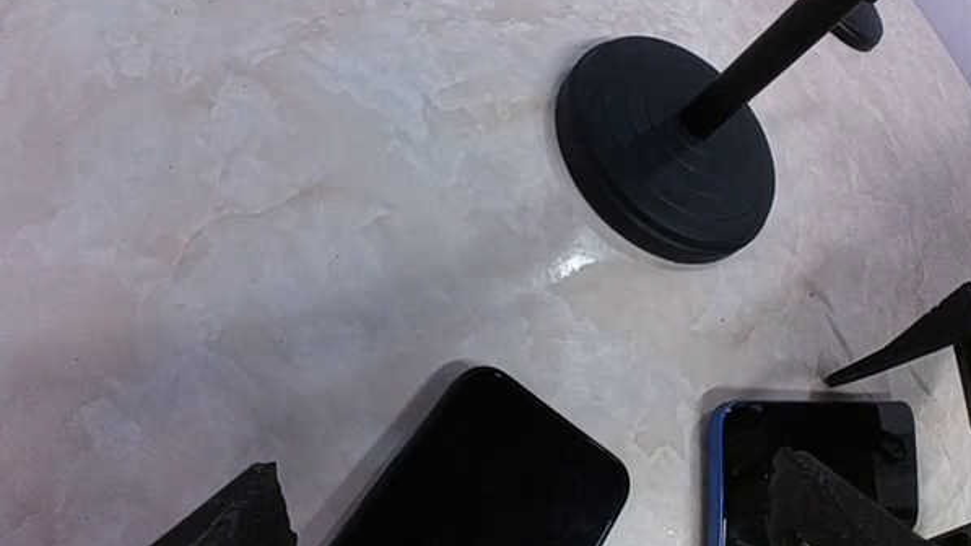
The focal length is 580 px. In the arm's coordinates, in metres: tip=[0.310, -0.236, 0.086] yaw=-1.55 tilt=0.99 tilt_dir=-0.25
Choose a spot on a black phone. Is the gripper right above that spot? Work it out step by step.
Black phone: at (496, 506)
Going straight down, the gripper lands at: (435, 495)
Gap right in the picture ≈ 0.019 m
Gap up in the picture ≈ -0.003 m
Picture right, in the arm's axes = (cos(yaw), sin(yaw)) = (cos(-1.55), sin(-1.55)) = (0.021, -1.000)
Picture up, in the arm's axes = (-sin(yaw), cos(yaw)) = (1.000, 0.021)
Move = gap right × picture right + gap up × picture up = 0.019 × (0.021, -1.000) + (-0.003) × (1.000, 0.021) = (-0.003, -0.019) m
Goal = tip + move = (0.310, -0.236) + (-0.003, -0.019) = (0.307, -0.255) m
Distance to move = √((-0.003)² + (-0.019)²) = 0.019 m
Lined up (within 0.02 m)? 0.019 < 0.02, so yes
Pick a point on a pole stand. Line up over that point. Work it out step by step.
Pole stand: at (688, 197)
Going straight down, the gripper lands at: (435, 495)
Gap right in the picture ≈ 0.095 m
Gap up in the picture ≈ 0.111 m
Picture right, in the arm's axes = (cos(yaw), sin(yaw)) = (cos(-1.55), sin(-1.55)) = (0.021, -1.000)
Picture up, in the arm's axes = (-sin(yaw), cos(yaw)) = (1.000, 0.021)
Move = gap right × picture right + gap up × picture up = 0.095 × (0.021, -1.000) + 0.111 × (1.000, 0.021) = (0.113, -0.093) m
Goal = tip + move = (0.310, -0.236) + (0.113, -0.093) = (0.423, -0.329) m
Distance to move = √(0.113² + (-0.093)²) = 0.146 m
Lined up before moving (within 0.02 m)? 0.146 ≥ 0.02, so no
